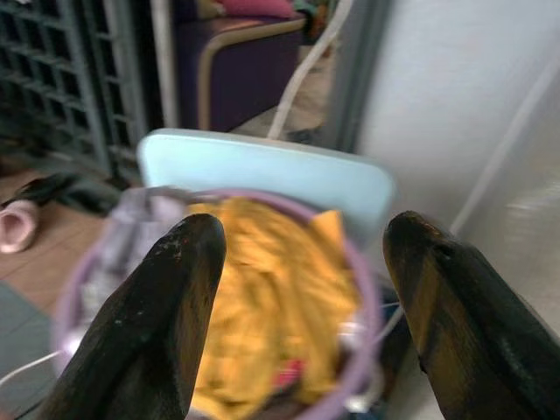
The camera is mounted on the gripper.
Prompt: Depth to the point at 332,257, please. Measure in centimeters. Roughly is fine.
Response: Around 39cm

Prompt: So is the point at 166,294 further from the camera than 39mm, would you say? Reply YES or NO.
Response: YES

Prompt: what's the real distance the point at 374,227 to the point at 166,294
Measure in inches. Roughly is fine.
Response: Around 18in

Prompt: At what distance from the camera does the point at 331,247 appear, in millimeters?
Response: Around 403mm

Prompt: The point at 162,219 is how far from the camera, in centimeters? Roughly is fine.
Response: Around 36cm

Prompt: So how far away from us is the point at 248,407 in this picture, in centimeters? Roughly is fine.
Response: Around 27cm

